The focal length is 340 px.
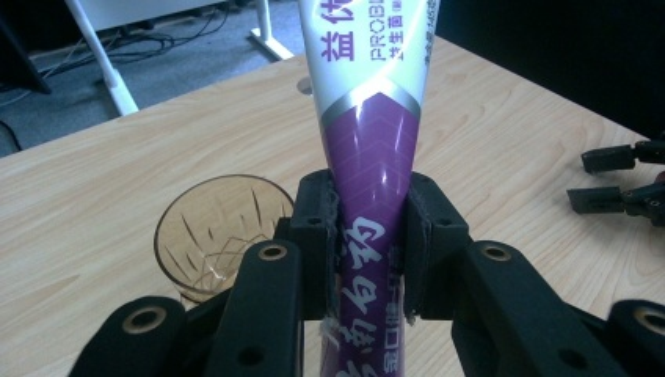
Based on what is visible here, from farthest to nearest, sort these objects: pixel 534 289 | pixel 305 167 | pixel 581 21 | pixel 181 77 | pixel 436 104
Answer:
pixel 181 77 > pixel 581 21 > pixel 436 104 > pixel 305 167 > pixel 534 289

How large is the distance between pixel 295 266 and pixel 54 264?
306 mm

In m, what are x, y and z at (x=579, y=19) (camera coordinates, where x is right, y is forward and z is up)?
(0.766, 1.037, 0.518)

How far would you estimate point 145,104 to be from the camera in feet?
4.72

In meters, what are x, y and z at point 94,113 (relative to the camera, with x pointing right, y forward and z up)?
(-0.979, 1.397, 0.307)

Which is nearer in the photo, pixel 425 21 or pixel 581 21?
pixel 425 21

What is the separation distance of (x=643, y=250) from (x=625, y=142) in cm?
16.3

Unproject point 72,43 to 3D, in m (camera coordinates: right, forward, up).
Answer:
(-1.294, 1.688, 0.725)

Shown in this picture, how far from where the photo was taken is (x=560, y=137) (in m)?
0.40

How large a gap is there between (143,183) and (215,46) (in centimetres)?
167.9

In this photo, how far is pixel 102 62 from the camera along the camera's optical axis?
1.41 m

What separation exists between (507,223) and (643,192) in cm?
10.2

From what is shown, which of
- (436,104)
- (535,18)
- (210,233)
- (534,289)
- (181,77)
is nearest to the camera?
(534,289)

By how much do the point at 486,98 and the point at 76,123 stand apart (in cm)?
153.9

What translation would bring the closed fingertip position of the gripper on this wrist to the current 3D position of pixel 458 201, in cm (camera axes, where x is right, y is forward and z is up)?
(11.3, 21.6, -0.7)

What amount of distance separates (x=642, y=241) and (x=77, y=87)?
193.4 cm

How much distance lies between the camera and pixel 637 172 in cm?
36.0

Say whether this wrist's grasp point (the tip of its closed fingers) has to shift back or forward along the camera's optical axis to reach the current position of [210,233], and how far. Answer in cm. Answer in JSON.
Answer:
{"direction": "forward", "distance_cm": 11.9}

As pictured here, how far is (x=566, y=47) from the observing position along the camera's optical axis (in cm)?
109.6

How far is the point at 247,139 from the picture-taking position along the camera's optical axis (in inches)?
15.08

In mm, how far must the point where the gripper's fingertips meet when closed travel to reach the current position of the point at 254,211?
137

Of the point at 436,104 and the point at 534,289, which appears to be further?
the point at 436,104

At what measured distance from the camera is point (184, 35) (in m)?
1.86

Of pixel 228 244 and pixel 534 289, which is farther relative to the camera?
pixel 228 244

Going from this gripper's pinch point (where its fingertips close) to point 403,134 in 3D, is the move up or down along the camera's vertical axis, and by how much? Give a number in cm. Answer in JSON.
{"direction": "up", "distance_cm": 2.1}

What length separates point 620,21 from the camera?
0.95 meters

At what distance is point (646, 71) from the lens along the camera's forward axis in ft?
3.07
